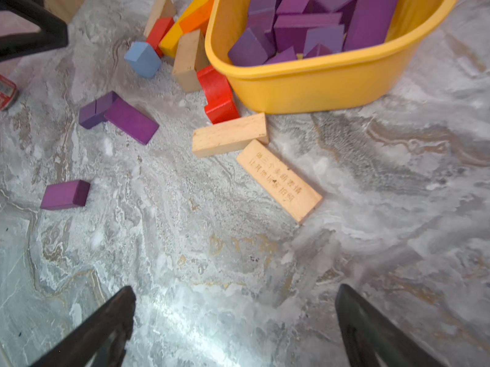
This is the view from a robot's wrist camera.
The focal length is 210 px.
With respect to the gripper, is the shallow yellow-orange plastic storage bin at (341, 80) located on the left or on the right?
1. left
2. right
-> 2. right
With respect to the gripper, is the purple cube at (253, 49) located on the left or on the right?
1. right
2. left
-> 1. right
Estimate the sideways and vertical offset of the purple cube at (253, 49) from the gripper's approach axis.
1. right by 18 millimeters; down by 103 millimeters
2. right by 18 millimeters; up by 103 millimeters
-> 2. right by 18 millimeters; up by 103 millimeters
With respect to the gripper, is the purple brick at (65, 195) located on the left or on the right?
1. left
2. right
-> 1. left
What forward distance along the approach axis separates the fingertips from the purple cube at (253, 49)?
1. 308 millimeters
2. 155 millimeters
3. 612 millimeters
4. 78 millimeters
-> 2. 155 millimeters
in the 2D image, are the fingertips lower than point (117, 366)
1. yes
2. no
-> 2. no
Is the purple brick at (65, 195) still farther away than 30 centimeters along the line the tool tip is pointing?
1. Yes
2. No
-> 2. No
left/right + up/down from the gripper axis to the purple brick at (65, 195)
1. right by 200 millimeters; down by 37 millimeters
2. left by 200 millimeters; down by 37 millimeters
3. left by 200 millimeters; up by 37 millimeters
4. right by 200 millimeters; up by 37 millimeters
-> 2. left by 200 millimeters; down by 37 millimeters
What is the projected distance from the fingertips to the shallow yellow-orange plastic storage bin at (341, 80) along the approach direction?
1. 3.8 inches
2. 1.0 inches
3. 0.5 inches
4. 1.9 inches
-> 1. 3.8 inches
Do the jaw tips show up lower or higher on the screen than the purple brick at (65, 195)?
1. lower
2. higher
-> 1. lower
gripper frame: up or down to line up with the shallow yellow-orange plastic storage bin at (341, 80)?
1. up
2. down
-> 1. up
